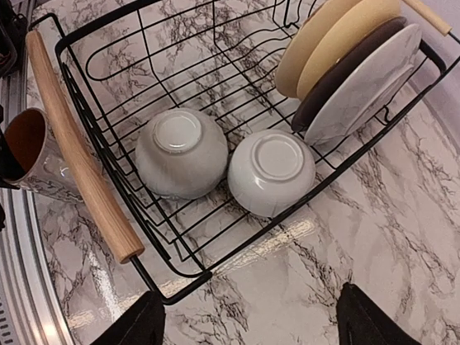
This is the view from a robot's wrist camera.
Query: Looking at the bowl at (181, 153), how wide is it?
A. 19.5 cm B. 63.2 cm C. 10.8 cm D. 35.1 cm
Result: C
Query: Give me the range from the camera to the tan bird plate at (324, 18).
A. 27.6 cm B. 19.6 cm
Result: A
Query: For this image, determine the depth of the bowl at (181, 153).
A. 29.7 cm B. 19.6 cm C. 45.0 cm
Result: A
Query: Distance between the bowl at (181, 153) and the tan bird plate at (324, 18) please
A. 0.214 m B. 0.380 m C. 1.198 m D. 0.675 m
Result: A
